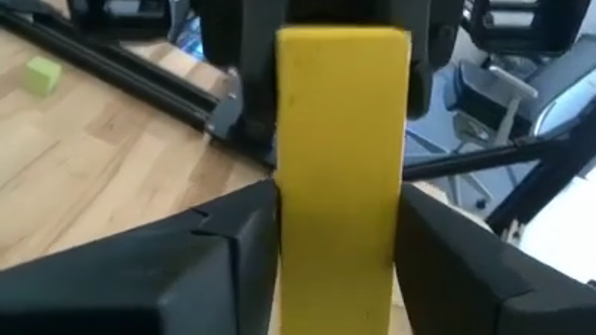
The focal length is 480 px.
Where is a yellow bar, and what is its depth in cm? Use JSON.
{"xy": [339, 186], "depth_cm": 9.9}
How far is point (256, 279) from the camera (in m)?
0.065
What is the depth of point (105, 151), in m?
0.533
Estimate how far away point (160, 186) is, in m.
0.530
